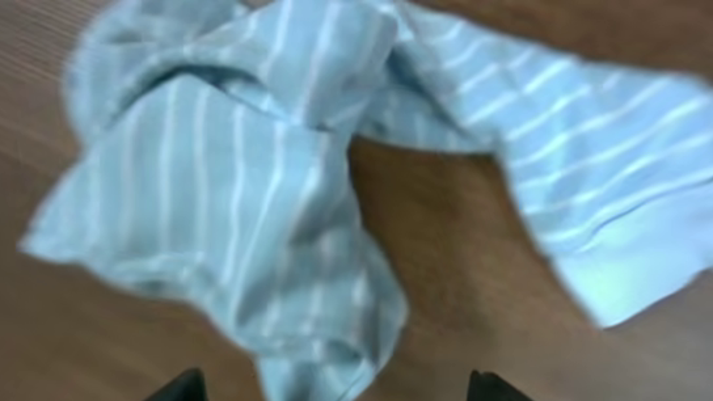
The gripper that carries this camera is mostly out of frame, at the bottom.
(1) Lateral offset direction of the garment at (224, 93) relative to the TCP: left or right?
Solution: Left
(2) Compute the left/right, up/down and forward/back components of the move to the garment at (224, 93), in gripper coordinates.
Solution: Left: 2.9 cm, up: 6.0 cm, forward: 3.1 cm
